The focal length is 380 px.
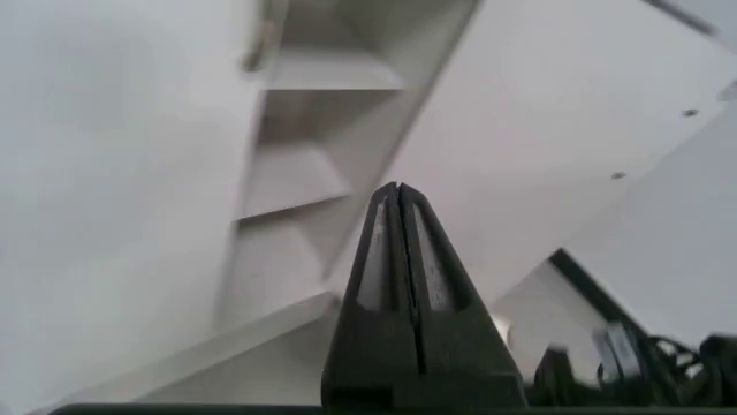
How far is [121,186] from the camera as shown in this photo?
0.31m

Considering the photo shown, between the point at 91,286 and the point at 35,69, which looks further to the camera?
the point at 91,286

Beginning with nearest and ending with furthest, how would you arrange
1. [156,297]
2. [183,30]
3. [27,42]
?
[27,42], [183,30], [156,297]

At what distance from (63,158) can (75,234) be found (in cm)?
7.5

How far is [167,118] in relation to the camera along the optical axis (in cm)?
29.7

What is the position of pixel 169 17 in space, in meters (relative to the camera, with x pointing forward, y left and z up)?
(0.253, 0.134, 0.133)

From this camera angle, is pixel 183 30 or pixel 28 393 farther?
pixel 28 393

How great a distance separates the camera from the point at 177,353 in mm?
524

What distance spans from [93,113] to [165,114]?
0.05m

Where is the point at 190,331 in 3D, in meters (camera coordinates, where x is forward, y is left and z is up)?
(0.510, 0.240, -0.163)

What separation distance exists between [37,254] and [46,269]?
0.02 meters

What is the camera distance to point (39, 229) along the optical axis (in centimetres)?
28.2

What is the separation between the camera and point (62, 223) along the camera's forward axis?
0.956 ft

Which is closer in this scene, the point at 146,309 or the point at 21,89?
the point at 21,89

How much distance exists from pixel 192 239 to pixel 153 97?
0.555 ft

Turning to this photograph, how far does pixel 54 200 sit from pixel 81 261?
0.07 meters

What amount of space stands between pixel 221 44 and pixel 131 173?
0.420 ft

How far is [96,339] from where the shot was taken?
1.294ft

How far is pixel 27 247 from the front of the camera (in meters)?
0.28

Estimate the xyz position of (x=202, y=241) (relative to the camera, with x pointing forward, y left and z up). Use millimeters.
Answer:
(414, 181, -32)

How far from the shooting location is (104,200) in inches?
11.93

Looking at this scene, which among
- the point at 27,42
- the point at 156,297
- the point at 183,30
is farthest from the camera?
the point at 156,297

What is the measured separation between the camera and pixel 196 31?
27.0 cm
